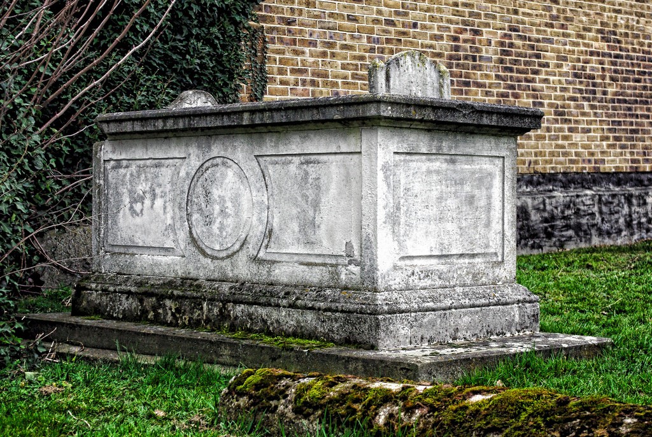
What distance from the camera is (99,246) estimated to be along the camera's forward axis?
228 inches

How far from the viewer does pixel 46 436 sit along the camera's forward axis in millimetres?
3551

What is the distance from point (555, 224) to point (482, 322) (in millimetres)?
6097

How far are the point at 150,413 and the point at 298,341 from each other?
0.93 meters

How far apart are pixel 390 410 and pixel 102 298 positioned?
9.91 feet

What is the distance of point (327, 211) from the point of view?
183 inches

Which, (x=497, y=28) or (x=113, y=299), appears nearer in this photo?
(x=113, y=299)

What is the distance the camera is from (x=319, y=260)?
15.3 ft

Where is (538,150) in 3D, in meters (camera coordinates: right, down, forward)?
(2.57, -0.83, 10.52)

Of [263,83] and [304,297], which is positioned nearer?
[304,297]

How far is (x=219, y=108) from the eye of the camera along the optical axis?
502cm

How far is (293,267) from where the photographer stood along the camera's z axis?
477 centimetres

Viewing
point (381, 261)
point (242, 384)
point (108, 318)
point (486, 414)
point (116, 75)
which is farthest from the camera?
point (116, 75)

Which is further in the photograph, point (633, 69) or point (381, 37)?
point (633, 69)

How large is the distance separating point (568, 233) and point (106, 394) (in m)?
7.56

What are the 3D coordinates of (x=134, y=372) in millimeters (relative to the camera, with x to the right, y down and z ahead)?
(-1018, 818, 4613)

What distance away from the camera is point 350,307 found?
4.39m

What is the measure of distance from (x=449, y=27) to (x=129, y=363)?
20.7ft

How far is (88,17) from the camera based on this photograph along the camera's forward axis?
735 cm

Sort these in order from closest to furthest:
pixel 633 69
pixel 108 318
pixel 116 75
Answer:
pixel 108 318
pixel 116 75
pixel 633 69

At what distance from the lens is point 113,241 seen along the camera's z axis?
18.9ft

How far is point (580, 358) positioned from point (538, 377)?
2.04 feet

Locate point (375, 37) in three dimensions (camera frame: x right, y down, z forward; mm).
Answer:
(519, -1904, 9148)
